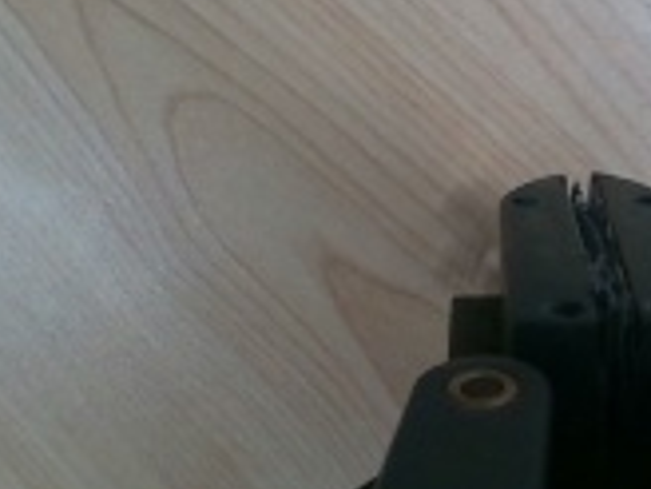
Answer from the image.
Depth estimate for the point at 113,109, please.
175 millimetres
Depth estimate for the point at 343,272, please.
167 millimetres
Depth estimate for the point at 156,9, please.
171 millimetres
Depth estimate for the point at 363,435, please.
169 millimetres
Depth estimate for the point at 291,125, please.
166 millimetres
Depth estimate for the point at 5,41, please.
179 millimetres
